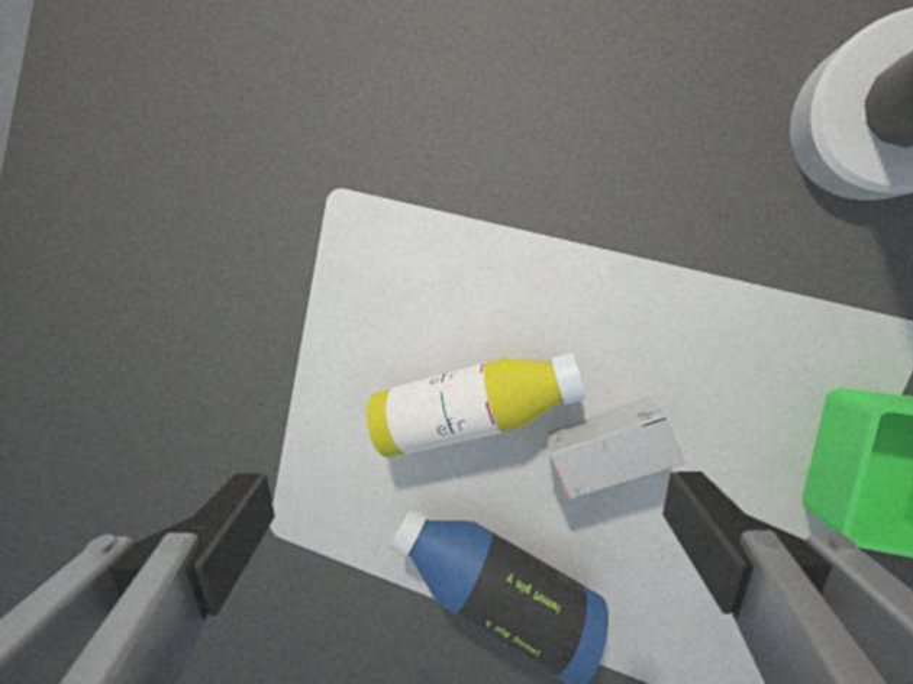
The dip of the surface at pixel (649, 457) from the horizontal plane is 0°.
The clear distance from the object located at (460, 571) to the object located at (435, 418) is 0.040 m.
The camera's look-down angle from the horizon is 75°.
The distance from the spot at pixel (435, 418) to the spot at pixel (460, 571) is 0.099 m.
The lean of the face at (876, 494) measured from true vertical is 90°.
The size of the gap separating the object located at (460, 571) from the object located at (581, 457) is 0.058 m.
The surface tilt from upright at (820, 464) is 0°.
